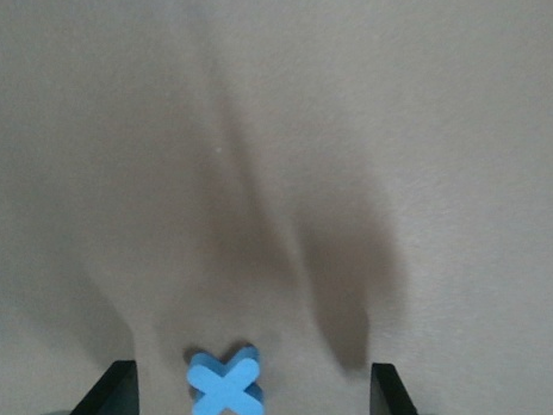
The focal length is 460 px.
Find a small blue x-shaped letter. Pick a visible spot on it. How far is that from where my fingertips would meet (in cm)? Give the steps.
Where the fingertips would meet: pixel (253, 394), depth ≈ 16.4 cm
Small blue x-shaped letter: pixel (224, 386), depth ≈ 15.1 cm
Ahead = object depth - fingertip depth = 15.1 - 16.4 = -1.3 cm
Right of the fingertips ≈ -0.9 cm
Down from the fingertips ≈ -0.7 cm
Distance = √(ahead² + right² + down²) = √((-1.3)² + (-0.9)² + (-0.7)²) = 1.7 cm
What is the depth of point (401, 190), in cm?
14.4
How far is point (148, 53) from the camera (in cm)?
13.2
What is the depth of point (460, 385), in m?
0.163
